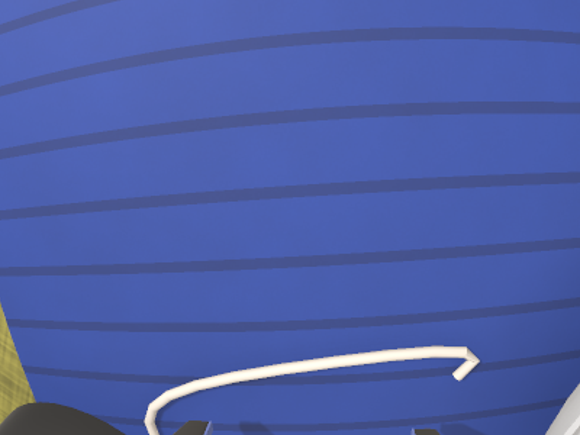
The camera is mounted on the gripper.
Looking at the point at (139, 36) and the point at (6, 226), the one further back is the point at (6, 226).
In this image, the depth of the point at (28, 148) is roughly 13.9 centimetres.
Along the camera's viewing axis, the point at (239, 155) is 13.3 centimetres out.
